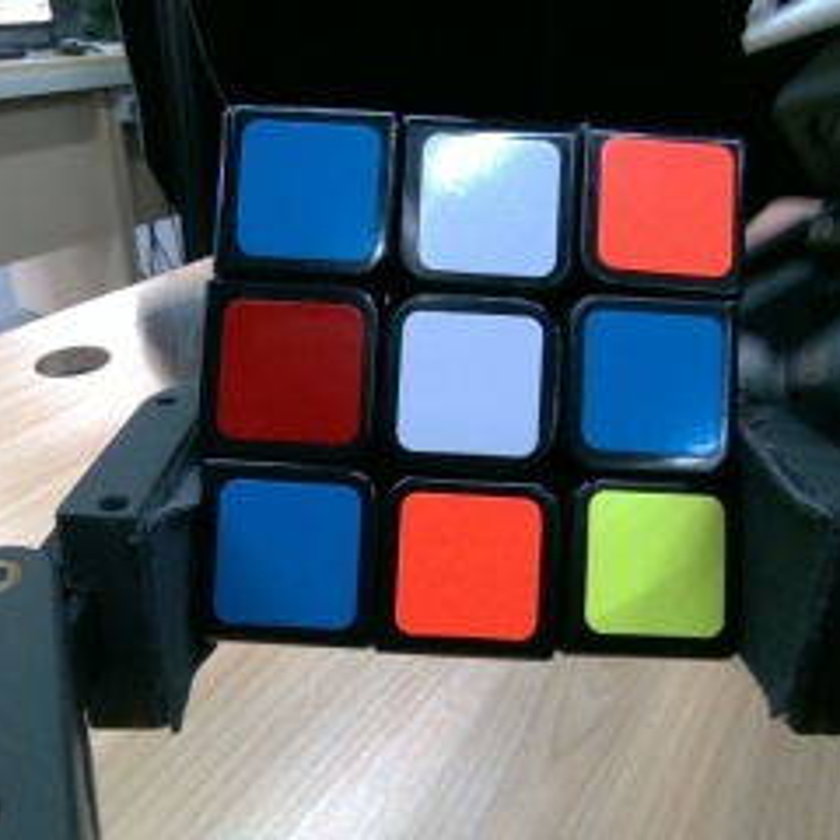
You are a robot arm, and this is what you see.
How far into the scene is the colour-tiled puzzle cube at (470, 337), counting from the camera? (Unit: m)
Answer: From the viewpoint of this photo, the colour-tiled puzzle cube at (470, 337) is 0.084 meters away.
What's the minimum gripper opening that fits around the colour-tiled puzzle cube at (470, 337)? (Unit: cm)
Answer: Measured across, the colour-tiled puzzle cube at (470, 337) comes to 5.9 centimeters.
